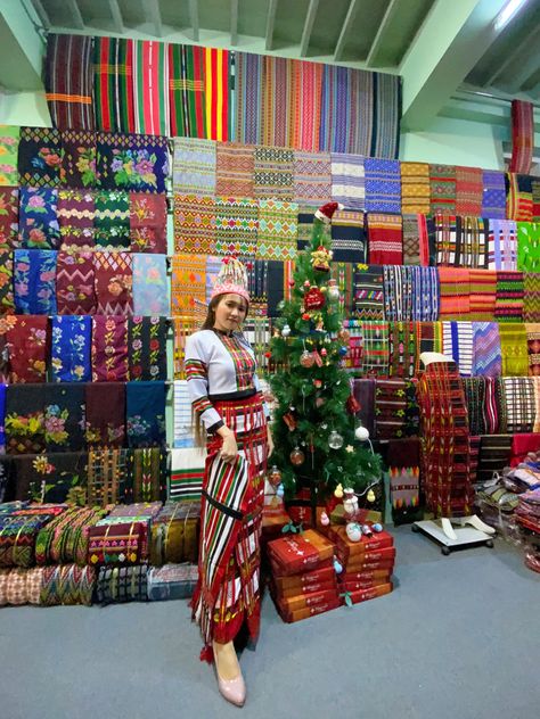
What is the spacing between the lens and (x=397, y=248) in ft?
9.75

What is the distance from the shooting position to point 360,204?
2926 mm

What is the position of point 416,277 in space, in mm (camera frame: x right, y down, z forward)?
(1223, -690, 2941)

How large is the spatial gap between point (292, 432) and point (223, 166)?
2092 mm

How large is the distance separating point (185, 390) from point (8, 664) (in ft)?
5.26

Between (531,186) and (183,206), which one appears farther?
(531,186)

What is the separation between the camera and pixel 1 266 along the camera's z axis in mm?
2459

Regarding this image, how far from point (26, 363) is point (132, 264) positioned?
102 cm

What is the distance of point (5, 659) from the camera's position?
154 cm

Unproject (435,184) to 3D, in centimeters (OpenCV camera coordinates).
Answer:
(144, -151, 305)

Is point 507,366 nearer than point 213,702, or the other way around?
point 213,702

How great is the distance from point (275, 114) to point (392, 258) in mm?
1500

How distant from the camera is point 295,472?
225 cm

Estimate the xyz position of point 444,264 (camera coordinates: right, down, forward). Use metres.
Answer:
(1.51, -0.82, 3.04)

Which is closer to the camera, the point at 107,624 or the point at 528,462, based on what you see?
the point at 107,624

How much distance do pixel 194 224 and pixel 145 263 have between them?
48 centimetres

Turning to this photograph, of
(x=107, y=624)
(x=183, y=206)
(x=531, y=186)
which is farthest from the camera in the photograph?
(x=531, y=186)

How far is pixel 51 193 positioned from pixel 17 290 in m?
0.74

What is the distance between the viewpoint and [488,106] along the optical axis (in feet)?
10.6

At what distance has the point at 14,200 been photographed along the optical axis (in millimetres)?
2490

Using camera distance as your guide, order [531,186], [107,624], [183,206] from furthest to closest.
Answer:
1. [531,186]
2. [183,206]
3. [107,624]

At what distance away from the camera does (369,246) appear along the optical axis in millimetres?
2969

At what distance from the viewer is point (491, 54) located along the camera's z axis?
2.91 metres
